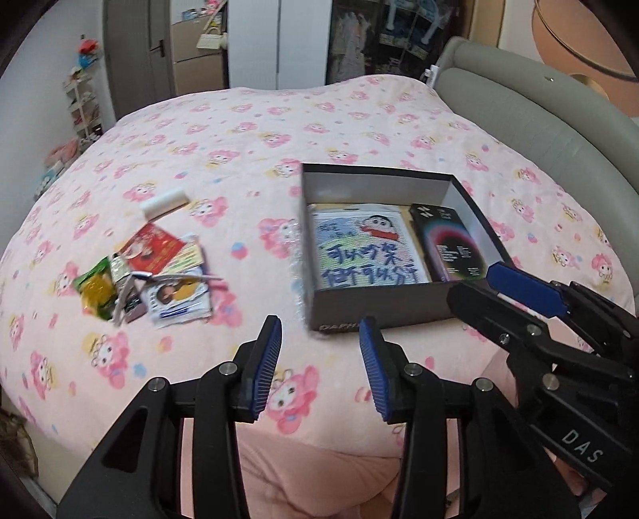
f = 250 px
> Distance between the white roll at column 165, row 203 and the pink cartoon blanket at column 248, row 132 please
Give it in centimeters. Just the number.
37.3
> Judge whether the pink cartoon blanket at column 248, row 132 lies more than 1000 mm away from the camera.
Nope
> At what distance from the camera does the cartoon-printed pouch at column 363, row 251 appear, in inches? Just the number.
13.8
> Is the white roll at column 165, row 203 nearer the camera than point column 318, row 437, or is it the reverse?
point column 318, row 437
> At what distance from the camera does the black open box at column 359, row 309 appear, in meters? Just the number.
0.270
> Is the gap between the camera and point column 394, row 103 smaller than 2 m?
Yep
